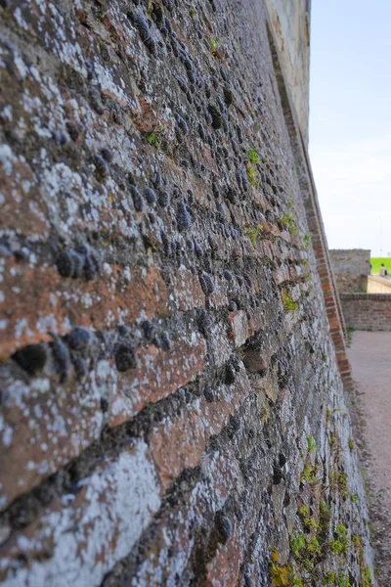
Input: How far off is the red brick @ (156, 376) from whoever took this picture?
A. 347 mm
B. 613 mm
C. 197 mm
Output: B
